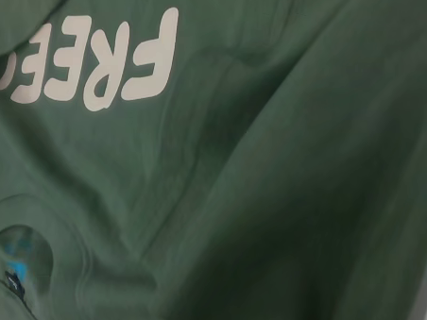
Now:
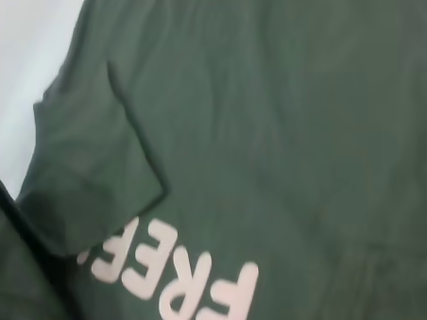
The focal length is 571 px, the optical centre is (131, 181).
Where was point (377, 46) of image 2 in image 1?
out of view
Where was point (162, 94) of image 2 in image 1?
out of view
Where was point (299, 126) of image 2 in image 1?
out of view
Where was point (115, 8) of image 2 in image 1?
out of view
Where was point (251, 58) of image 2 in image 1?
out of view
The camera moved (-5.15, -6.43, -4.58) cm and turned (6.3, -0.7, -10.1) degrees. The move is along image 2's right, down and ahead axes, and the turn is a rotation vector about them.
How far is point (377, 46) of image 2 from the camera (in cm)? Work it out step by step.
Same point in image 1: out of view, so can't triangulate
Depth ≈ 33.6 cm
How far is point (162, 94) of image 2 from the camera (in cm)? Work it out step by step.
Same point in image 1: out of view, so can't triangulate
Depth ≈ 46.0 cm
